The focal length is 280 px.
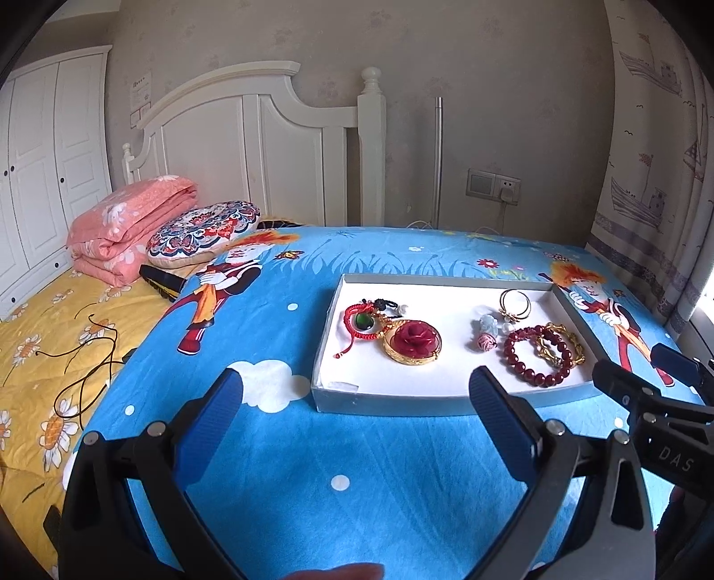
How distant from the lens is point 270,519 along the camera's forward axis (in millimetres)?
130

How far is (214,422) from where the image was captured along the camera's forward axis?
80 mm

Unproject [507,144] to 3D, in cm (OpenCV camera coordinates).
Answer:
(45.9, -45.4, 65.3)

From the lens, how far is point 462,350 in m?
0.258

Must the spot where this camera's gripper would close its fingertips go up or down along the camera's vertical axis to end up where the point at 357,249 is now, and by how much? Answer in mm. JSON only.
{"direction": "up", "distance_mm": 109}

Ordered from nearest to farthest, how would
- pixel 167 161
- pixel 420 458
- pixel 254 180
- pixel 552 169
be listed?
pixel 420 458, pixel 552 169, pixel 254 180, pixel 167 161

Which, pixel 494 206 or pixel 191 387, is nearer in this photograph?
pixel 191 387

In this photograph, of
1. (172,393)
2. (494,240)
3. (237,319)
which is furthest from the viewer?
(494,240)

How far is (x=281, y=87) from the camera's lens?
28.00 inches

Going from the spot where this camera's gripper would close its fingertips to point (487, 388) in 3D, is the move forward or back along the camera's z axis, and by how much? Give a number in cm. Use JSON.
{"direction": "back", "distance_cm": 4.0}

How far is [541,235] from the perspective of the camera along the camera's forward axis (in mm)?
757

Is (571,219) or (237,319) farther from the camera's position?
(571,219)

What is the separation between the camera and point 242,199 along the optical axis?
0.985m

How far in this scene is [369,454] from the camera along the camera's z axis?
176mm

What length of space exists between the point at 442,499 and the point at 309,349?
18.6cm

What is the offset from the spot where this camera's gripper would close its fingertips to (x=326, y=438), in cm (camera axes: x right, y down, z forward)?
(-2.2, 7.5, 5.8)

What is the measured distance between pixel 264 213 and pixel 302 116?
15.67 inches

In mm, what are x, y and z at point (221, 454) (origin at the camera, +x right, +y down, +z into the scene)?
(-105, 125, 168)

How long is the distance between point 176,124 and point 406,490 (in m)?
1.436

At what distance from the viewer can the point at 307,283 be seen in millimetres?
372

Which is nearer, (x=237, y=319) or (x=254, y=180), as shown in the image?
(x=237, y=319)

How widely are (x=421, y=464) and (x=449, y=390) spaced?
0.074 m

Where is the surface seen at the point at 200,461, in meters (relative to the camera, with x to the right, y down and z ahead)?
(-0.050, 0.054, 0.066)

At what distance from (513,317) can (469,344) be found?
69mm

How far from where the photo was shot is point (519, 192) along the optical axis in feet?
2.353

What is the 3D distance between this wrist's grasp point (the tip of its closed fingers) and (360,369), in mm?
118

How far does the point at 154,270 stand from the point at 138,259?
0.697ft
